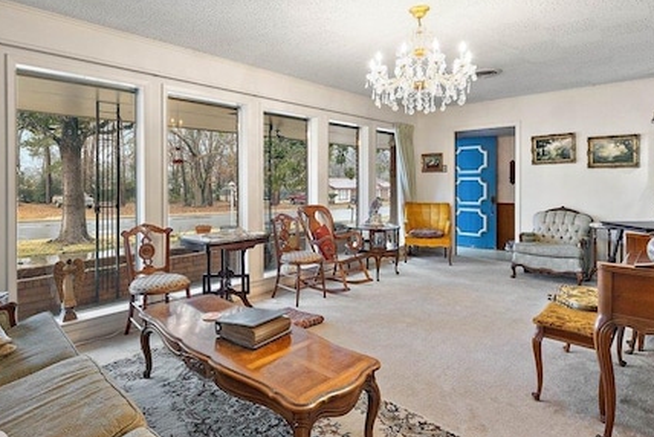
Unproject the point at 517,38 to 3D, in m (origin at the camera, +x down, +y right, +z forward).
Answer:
(-1.64, 1.71, 3.78)

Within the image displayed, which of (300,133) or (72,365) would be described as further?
(300,133)

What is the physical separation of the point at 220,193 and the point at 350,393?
3.25 metres

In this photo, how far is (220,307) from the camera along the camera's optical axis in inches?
106

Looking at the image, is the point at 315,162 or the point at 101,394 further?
the point at 315,162

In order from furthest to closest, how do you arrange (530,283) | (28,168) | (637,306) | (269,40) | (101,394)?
(530,283) > (269,40) > (28,168) > (637,306) > (101,394)

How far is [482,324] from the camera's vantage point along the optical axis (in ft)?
12.5

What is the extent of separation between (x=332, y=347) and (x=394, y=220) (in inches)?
209

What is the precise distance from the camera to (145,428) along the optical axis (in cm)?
142

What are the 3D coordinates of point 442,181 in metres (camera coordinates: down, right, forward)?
(-0.67, 1.95, 7.19)

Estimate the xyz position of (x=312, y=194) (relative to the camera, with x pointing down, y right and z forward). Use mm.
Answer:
(-341, -222, 5655)

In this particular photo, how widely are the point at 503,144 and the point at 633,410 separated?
6.31m

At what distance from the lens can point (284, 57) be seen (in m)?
4.18

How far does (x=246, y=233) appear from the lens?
13.9 feet

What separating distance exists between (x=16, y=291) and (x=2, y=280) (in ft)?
0.48

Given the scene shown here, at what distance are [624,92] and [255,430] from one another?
6.13 m

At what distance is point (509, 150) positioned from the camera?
8.02 metres

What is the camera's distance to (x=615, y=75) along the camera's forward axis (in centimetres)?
522

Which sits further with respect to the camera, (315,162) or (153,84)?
(315,162)

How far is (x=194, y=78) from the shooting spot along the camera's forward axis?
399cm

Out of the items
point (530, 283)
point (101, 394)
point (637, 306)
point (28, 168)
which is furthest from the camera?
point (530, 283)

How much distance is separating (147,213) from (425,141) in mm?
5145

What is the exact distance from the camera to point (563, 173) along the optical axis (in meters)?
6.15
